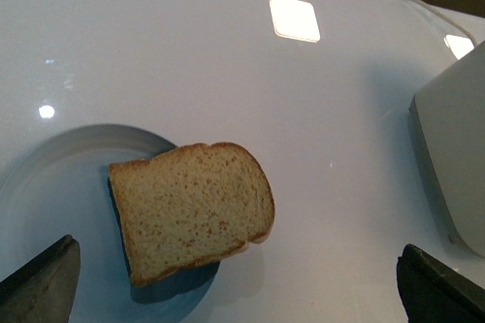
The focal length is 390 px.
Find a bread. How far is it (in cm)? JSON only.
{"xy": [190, 209], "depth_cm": 34.6}
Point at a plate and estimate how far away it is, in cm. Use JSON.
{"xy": [48, 209], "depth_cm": 33.8}
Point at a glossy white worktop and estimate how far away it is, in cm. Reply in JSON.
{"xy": [183, 41], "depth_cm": 48.8}
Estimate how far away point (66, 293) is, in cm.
9.1
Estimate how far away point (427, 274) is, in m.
0.088
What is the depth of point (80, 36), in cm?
44.3
